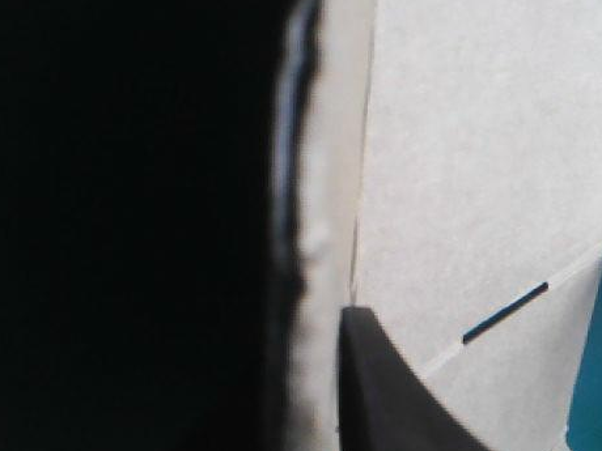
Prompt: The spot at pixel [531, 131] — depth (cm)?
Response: 21.3 centimetres

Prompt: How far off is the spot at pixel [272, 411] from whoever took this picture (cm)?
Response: 8.4 centimetres

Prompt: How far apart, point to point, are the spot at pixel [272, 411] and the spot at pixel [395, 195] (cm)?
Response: 9.3 centimetres

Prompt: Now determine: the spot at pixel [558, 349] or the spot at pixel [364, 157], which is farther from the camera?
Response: the spot at pixel [558, 349]

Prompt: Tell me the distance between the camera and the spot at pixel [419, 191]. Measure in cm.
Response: 17.4 centimetres

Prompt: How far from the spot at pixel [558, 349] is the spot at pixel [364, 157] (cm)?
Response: 18.4 centimetres

